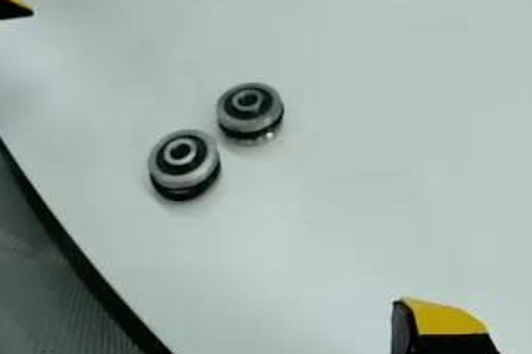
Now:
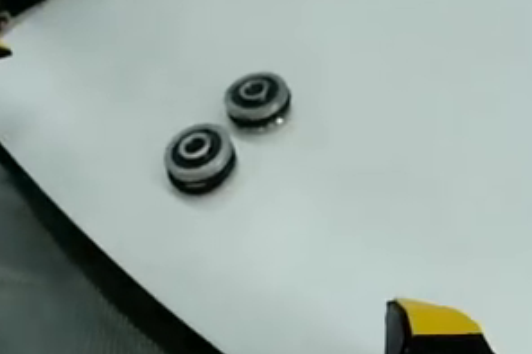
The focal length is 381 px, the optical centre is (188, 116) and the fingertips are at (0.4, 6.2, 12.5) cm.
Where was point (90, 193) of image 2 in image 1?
[76, 185]
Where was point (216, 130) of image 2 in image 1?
[203, 137]
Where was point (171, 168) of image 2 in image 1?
[154, 172]
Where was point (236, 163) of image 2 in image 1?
[220, 173]
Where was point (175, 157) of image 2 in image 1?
[159, 161]
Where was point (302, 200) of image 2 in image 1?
[286, 215]
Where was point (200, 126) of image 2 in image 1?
[187, 132]
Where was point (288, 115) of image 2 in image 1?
[279, 130]
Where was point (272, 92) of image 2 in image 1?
[265, 105]
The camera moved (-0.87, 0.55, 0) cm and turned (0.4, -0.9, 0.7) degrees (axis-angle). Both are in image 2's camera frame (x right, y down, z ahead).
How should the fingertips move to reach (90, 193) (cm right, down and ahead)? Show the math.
In image 1: (76, 185)
Lens distortion: too large to triangulate
Estimated depth ≈ 25.2 cm
Right of the camera ≈ -6.7 cm
Down from the camera ≈ 5.3 cm
From the fingertips = (right, down, depth) - fingertips = (-6.7, 5.3, 25.2) - (0.4, 6.2, 12.5) = (-7.1, -0.9, 12.7) cm
Between the fingers? no
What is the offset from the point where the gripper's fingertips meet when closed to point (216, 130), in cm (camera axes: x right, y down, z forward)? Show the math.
In image 1: (203, 137)
Lens distortion: small
With the camera's turn undone = (203, 137) rotated by (-0.4, 0.9, -0.7) degrees = (209, 139)
Shift in y = 139 - 130 = 9 px, too small to triangulate
Estimated depth ≈ 22.7 cm
Right of the camera = (x - centre x) * depth / focal length = (216 - 188) * 22.7 / 381 = 1.7 cm
Down from the camera = (y - centre y) * depth / focal length = (130 - 116) * 22.7 / 381 = 0.8 cm
From the fingertips = (right, down, depth) - fingertips = (1.7, 0.8, 22.7) - (0.4, 6.2, 12.5) = (1.3, -5.4, 10.2) cm
Between the fingers? no
